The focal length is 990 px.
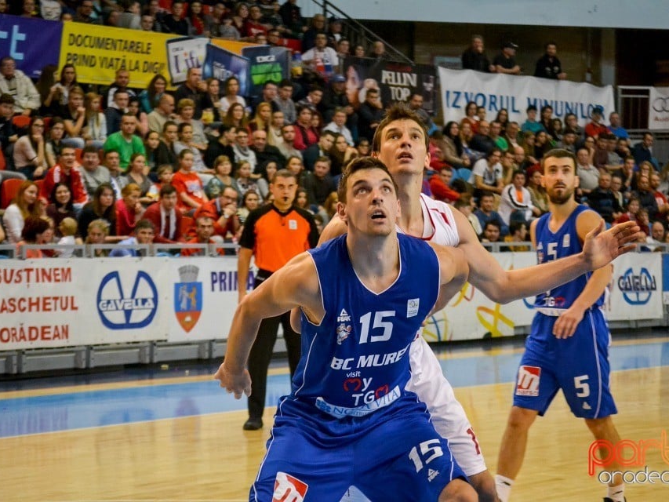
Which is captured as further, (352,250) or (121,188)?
(121,188)

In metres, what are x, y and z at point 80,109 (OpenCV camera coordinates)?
(-3.61, -2.01, 14.13)

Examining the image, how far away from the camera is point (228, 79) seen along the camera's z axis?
16.4 meters

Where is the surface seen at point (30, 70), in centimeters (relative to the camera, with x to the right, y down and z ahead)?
(-454, -270, 1483)

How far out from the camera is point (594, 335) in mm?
6604

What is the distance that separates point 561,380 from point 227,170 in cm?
858

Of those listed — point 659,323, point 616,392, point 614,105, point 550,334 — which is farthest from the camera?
point 614,105

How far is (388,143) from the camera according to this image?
17.2 ft

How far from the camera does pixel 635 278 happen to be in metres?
18.4

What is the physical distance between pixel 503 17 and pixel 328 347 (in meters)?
22.3

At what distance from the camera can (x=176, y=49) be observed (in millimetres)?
16239

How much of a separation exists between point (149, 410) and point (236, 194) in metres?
4.65

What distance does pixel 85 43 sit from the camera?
15.2 m

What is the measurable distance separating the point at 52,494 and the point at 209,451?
5.63ft

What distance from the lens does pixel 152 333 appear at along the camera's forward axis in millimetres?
12674

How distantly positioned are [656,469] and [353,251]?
4210 millimetres

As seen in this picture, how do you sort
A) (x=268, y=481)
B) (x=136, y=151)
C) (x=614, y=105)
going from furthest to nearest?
(x=614, y=105) → (x=136, y=151) → (x=268, y=481)

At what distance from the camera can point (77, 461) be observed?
25.2 feet

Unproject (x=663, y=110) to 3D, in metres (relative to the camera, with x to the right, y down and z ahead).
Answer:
(8.55, -3.66, 25.69)

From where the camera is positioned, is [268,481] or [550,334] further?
[550,334]

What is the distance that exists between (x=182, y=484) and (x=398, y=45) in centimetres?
2170

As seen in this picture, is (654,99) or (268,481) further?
(654,99)

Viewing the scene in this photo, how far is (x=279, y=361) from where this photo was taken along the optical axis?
46.9 feet
